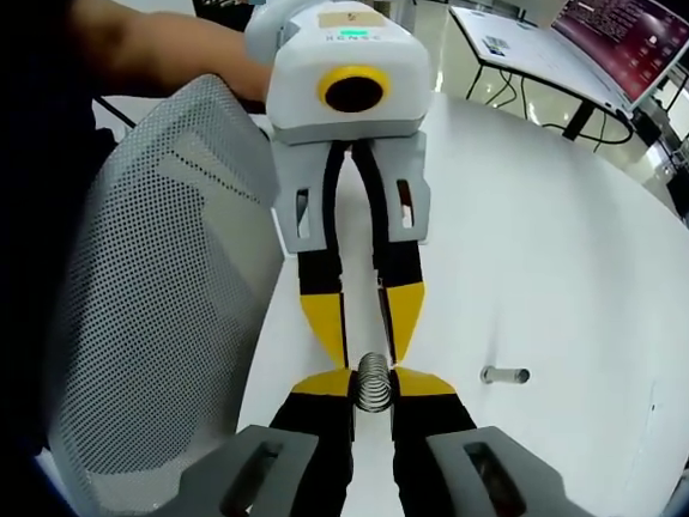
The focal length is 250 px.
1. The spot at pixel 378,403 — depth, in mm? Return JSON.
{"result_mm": 92}
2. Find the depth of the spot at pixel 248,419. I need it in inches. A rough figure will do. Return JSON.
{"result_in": 7}
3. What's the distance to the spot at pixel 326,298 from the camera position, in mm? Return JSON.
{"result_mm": 129}
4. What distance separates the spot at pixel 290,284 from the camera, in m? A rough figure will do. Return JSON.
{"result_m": 0.23}
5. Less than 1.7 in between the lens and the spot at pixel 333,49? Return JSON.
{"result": false}
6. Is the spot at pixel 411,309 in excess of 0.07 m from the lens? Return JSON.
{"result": true}
